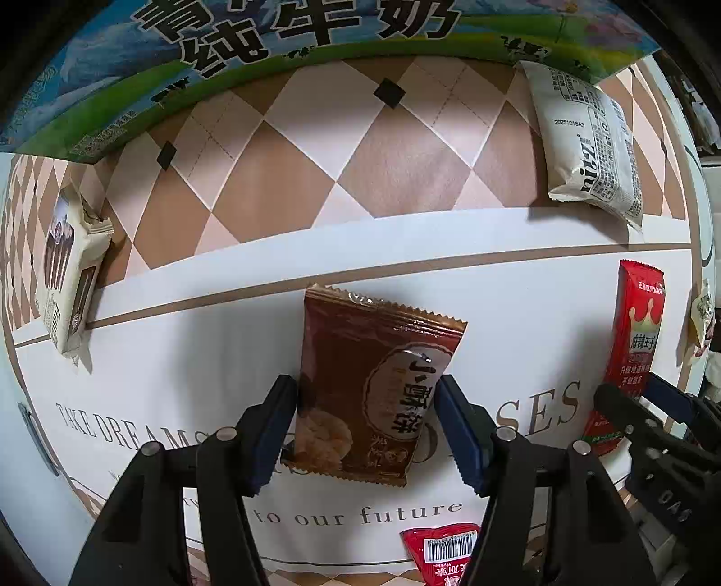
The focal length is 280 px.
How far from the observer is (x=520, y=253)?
115 millimetres

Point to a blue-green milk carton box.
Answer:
(271, 45)

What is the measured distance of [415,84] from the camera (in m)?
0.100

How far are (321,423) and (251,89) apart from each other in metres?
0.170

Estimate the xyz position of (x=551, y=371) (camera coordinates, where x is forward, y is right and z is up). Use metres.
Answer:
(0.124, 0.104, -0.035)

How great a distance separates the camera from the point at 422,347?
0.103m

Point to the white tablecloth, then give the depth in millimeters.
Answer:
(180,361), 127 millimeters

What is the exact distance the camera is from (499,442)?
2.65 inches

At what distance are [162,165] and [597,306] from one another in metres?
0.258

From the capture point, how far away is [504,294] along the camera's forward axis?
0.389 ft

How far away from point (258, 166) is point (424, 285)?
0.304 ft

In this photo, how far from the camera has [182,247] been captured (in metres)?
0.117

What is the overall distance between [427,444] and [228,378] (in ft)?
0.359

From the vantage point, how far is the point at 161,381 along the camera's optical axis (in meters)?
0.129

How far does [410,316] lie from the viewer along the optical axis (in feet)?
0.327

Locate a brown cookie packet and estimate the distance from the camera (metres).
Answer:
[361,383], 0.110 metres

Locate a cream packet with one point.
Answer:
(68, 280)

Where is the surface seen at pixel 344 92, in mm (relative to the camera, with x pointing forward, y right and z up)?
(101, -8, 99)
